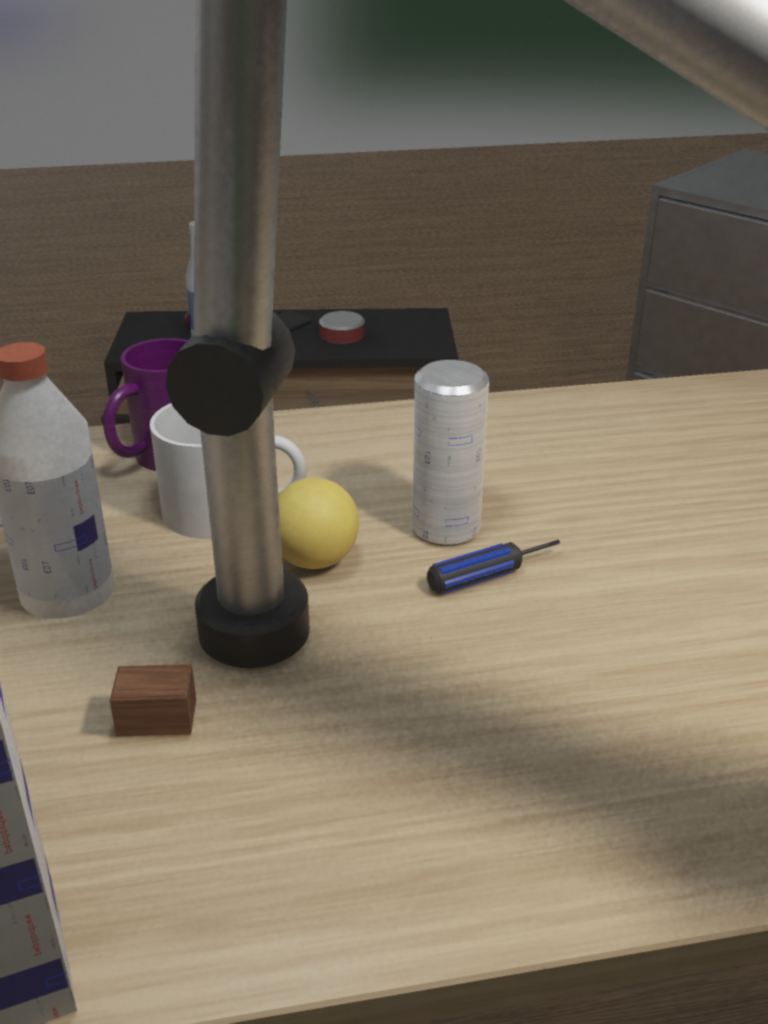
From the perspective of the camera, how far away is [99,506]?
2.391ft

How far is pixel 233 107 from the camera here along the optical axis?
514 mm

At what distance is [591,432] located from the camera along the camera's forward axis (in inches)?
38.03

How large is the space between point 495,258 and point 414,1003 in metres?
3.498

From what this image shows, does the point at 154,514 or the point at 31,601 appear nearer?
the point at 31,601

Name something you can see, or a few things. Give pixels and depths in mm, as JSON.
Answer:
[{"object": "bottle", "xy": [49, 492], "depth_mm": 686}, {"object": "screwdriver", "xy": [478, 566], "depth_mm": 761}]

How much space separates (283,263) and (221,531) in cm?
323.0

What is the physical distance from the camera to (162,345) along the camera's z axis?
2.988 feet

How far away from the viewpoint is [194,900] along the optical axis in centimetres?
54.6

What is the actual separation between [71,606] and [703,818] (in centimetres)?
43.2

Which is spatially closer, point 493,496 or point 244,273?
point 244,273

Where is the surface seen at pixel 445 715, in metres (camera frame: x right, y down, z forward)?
(0.038, 0.126, 0.659)

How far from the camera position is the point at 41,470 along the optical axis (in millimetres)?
676

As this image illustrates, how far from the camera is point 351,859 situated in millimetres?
567

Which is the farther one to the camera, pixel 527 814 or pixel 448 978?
pixel 527 814

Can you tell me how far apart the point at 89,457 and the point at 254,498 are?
13.6 centimetres

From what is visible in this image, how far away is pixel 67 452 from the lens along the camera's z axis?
681 millimetres

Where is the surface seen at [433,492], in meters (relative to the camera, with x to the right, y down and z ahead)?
(0.037, -0.014, 0.786)
